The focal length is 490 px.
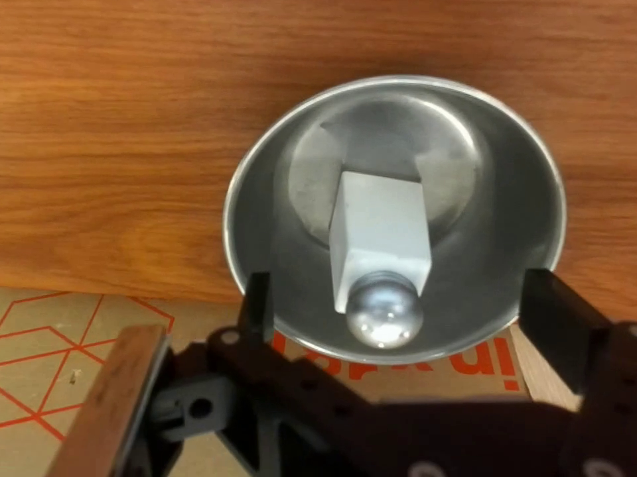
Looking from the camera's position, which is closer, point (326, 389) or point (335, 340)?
point (326, 389)

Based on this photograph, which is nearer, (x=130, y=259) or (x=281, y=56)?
(x=281, y=56)

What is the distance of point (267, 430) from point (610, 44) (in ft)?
0.596

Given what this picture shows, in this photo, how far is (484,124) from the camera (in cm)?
18.2

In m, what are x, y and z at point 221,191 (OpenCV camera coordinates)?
(-0.044, -0.022, 0.224)

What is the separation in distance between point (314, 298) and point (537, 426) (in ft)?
0.422

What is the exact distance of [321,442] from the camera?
7.9 centimetres

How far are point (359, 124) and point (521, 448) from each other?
14.6 centimetres

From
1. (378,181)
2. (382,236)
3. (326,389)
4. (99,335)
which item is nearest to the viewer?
(326,389)

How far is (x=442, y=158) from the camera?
0.208 m

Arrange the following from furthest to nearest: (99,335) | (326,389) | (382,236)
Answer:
(99,335) > (382,236) > (326,389)

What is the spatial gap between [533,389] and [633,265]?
0.076 meters

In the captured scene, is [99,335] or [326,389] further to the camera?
[99,335]

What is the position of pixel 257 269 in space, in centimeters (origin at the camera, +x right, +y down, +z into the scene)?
(-2.5, 1.3, 19.8)

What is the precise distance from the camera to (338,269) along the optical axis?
188mm

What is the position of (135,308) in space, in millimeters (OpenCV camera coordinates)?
(-98, 38, 260)

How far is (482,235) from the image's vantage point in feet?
0.672

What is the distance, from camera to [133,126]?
20.9 cm

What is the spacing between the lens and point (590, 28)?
178mm

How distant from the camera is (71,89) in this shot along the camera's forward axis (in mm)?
202

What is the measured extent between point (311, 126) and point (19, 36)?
120 mm

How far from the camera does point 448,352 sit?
0.618ft

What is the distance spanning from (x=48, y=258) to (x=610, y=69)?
0.268 metres
